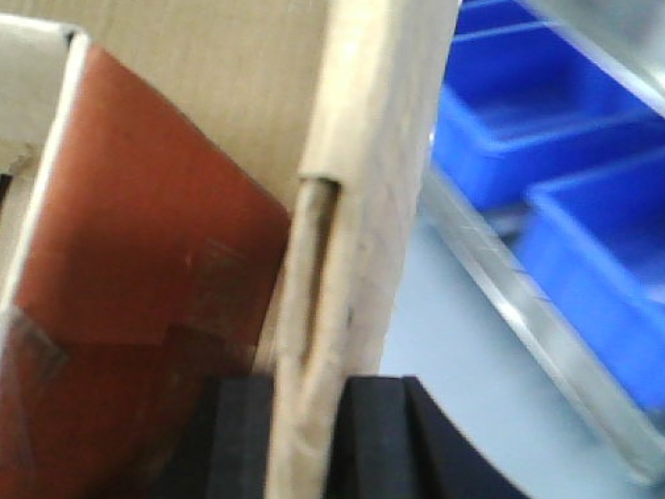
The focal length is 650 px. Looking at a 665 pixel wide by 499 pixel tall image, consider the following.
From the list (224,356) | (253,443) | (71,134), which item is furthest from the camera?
(224,356)

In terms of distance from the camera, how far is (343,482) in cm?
9.0

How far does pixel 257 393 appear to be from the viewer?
0.10 metres

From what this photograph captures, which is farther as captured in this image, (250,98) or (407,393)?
(250,98)

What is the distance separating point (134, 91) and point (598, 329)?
945 mm

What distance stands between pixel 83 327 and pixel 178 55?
0.629ft

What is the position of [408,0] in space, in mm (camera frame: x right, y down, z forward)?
(12, -38, 101)

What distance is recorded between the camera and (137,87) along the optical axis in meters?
0.13

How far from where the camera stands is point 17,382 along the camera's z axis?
0.11m

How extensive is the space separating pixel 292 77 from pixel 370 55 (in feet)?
0.64

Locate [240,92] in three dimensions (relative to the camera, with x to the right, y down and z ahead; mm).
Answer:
(-40, -68, 281)

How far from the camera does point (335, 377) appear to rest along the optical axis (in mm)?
92

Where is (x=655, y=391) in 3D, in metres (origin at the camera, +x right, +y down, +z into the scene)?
(0.452, 0.200, 0.940)

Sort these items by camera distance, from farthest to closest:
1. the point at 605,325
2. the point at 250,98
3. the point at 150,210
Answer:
the point at 605,325 → the point at 250,98 → the point at 150,210

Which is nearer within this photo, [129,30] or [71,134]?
[71,134]

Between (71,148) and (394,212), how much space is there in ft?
0.21

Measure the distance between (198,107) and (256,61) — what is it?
32mm

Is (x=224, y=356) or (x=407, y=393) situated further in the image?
(x=224, y=356)

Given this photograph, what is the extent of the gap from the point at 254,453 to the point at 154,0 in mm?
257

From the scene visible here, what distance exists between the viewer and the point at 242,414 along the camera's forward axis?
0.302ft

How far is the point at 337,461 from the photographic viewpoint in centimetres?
9.2

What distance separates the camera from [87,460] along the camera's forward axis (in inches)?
5.42

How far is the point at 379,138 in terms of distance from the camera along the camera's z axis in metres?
0.10
